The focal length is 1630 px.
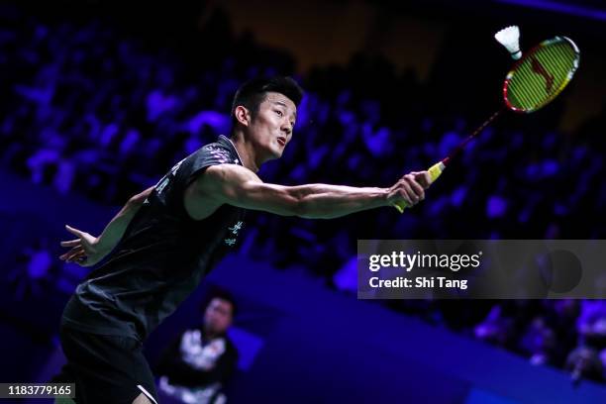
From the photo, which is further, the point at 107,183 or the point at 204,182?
the point at 107,183

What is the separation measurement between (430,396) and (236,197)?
508cm

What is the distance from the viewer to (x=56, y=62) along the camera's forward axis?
53.5 ft

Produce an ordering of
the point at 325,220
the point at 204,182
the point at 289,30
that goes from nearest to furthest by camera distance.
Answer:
1. the point at 204,182
2. the point at 325,220
3. the point at 289,30

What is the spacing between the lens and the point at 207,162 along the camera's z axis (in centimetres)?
514

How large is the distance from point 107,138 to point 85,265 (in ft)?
23.1

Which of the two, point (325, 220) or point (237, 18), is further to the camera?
point (237, 18)

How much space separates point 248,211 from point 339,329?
1.97 m

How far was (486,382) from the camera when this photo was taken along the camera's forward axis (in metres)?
9.77

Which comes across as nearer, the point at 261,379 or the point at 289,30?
the point at 261,379

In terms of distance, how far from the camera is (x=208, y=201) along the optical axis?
5.13 meters

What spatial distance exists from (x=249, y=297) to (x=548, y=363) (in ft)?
6.52

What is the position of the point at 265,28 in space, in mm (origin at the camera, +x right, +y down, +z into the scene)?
(-562, -2631, 24719)

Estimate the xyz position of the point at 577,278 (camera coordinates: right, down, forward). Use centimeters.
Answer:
(183, 51, 1086)

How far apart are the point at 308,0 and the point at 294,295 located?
1478cm

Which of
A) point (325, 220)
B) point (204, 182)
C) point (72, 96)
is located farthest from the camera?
point (72, 96)

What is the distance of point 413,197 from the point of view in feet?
14.9

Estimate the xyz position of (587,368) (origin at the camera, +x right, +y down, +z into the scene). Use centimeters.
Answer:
(175, 103, 1005)

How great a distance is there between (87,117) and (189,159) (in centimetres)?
894

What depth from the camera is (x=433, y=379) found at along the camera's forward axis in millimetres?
9797

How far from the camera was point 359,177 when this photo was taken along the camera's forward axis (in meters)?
12.7

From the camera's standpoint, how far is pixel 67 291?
11.1 meters

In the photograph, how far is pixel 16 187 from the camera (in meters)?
11.9
